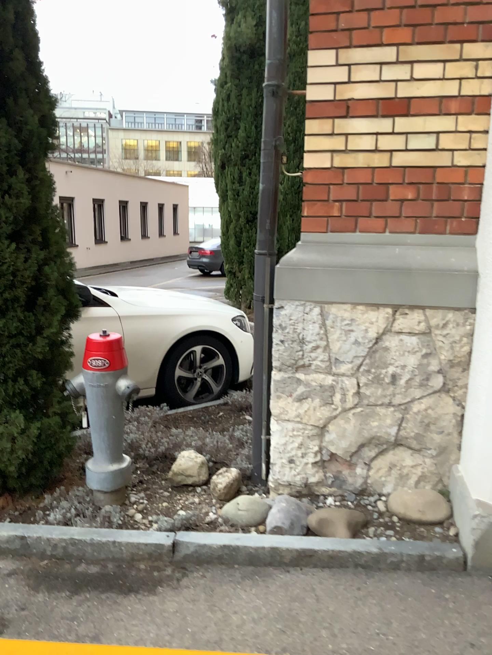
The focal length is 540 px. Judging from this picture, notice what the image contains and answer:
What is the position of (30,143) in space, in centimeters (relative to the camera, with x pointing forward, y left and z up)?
(253, 100, 82)

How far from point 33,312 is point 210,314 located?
2073 mm

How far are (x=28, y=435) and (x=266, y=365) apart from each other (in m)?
1.22

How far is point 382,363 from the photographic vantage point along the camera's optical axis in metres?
2.46

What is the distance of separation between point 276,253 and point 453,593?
1540 mm

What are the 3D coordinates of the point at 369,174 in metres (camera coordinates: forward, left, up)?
(2.41, -0.55, 0.65)

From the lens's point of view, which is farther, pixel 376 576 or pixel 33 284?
pixel 33 284

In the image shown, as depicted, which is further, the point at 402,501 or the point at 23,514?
the point at 23,514

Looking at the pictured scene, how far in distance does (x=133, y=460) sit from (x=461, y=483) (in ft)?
6.21

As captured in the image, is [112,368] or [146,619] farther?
[112,368]

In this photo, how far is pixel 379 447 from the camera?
8.33 ft

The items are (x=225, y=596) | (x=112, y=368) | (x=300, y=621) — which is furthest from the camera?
(x=112, y=368)

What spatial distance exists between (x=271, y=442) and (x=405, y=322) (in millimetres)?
847

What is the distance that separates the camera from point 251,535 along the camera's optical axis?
2.27 m

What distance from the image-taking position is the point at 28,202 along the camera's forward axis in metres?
2.57

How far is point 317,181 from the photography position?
2451 millimetres

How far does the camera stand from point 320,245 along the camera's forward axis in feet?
8.13

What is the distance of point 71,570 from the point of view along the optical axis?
2244 mm

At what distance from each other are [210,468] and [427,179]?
1.96 metres

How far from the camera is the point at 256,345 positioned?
111 inches

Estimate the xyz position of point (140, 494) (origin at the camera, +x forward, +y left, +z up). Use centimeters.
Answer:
(288, 55, -92)

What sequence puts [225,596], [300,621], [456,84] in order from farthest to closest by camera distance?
[456,84] → [225,596] → [300,621]

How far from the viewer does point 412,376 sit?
2.45 metres
